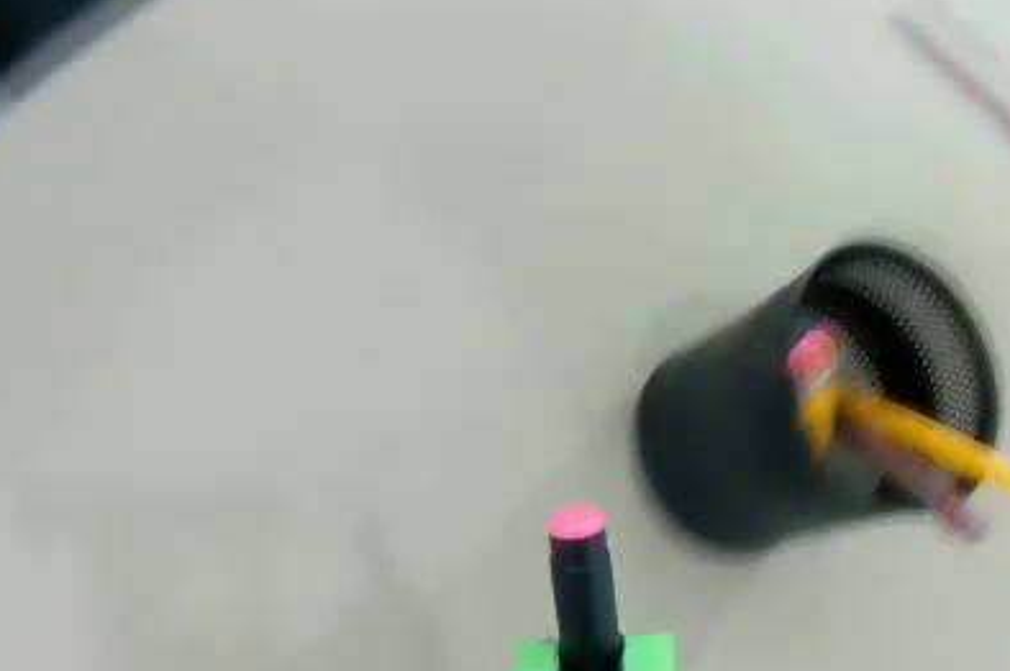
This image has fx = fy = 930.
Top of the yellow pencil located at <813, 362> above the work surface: 10.7 cm
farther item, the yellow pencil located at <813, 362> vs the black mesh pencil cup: The black mesh pencil cup
